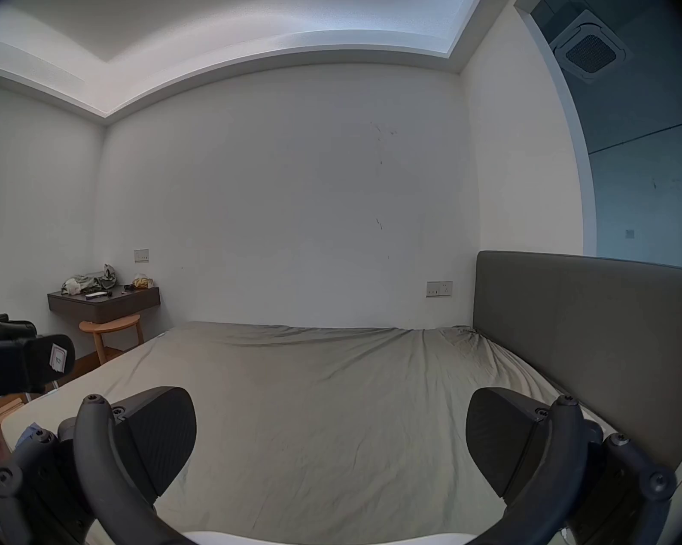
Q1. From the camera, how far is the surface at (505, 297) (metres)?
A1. It's roughly 1.088 metres from the lens.

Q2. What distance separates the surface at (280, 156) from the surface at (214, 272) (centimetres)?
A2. About 88.1 centimetres.

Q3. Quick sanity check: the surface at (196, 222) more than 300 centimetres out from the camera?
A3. No.

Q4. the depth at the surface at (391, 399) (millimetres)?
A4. The depth is 761 millimetres.

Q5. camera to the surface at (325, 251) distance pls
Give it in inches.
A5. Roughly 58.0 inches from the viewpoint.

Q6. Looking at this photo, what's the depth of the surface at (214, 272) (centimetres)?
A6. 150.4 centimetres from the camera.

